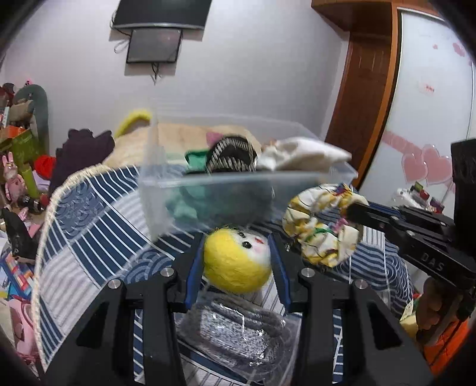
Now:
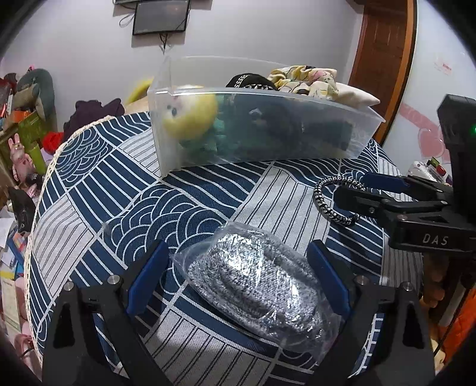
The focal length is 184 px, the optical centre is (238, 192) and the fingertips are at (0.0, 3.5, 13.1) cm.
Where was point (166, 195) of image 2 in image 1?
[158, 260]
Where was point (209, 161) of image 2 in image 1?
[193, 227]
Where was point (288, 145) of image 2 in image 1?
[262, 210]
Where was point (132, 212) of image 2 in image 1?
[131, 273]
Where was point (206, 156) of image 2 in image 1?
[189, 223]
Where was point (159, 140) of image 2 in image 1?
[147, 209]
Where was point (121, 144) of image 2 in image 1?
[113, 203]
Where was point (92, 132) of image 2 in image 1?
[87, 185]
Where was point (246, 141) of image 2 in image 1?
[224, 213]
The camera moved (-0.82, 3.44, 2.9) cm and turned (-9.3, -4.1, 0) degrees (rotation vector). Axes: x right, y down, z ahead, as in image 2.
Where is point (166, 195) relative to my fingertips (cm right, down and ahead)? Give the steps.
Match in image 1: (158, 260)
Lens distortion: too large to triangulate
Estimated depth: about 13.7 cm
Right of the camera: about -5.6 cm
Down from the camera: about 0.3 cm
From the fingertips = (right, down, depth) - fingertips = (-5.6, 0.3, 13.7) - (0.0, 3.5, 13.1) = (-5.6, -3.2, 0.6) cm
Would closing now pinch that exact spot? no
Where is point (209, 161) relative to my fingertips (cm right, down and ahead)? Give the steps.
Match in image 1: (193, 227)
Lens distortion: too large to triangulate
Estimated depth: about 15.9 cm
Right of the camera = (x - centre x) * depth / focal length = (209 - 238) * 15.9 / 184 = -2.5 cm
Down from the camera = (y - centre y) * depth / focal length = (161 - 192) * 15.9 / 184 = -2.7 cm
From the fingertips = (right, down, depth) - fingertips = (-2.5, -2.7, 15.9) - (0.0, 3.5, 13.1) = (-2.5, -6.2, 2.8) cm
Would closing now pinch that exact spot? no
